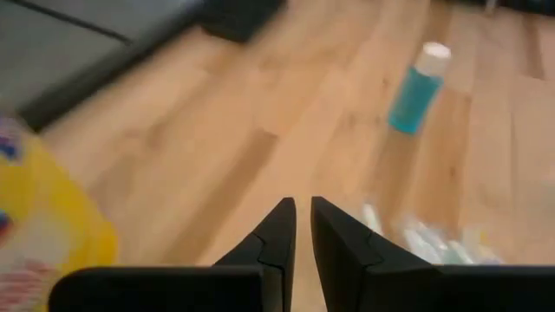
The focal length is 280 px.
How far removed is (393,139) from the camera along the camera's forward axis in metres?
0.293

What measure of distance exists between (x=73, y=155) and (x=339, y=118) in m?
0.275

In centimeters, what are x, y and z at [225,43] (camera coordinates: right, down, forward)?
(-7.8, -16.6, 40.3)

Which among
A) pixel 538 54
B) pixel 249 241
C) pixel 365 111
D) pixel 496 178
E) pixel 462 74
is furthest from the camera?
pixel 538 54

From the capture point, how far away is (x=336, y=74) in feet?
1.187

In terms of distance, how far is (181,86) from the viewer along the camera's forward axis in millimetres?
342

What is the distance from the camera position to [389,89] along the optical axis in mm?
344

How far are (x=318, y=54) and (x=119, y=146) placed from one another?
0.276 meters

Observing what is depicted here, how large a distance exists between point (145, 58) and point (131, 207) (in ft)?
0.746

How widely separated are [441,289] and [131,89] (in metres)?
0.373

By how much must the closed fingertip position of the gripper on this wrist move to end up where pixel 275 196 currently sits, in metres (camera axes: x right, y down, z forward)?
(-0.014, 0.014, 0.139)

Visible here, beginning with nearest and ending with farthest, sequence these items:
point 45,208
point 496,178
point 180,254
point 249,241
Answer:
point 249,241, point 45,208, point 180,254, point 496,178

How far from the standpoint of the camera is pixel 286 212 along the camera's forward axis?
89 mm

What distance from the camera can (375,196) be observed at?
0.250 m

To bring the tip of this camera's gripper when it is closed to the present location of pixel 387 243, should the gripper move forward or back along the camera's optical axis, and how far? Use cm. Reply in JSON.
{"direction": "back", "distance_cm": 4.1}

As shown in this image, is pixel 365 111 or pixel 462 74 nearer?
pixel 365 111

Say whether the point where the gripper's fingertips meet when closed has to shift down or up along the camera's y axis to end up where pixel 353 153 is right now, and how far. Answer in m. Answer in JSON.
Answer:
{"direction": "up", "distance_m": 0.024}

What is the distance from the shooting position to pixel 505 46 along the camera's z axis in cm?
41.3

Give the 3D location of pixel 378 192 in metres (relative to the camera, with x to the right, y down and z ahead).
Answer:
(0.089, 0.031, 0.252)

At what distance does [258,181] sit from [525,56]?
16.96 inches

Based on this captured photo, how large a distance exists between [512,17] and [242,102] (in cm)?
49.4

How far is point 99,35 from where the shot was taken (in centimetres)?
39.7

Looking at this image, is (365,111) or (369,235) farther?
(365,111)

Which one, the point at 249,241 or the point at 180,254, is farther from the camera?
the point at 180,254

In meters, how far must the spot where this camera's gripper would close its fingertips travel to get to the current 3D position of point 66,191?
0.129

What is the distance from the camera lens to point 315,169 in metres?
0.268

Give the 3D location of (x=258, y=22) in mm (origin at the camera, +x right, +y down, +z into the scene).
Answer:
(-31, -207, 423)
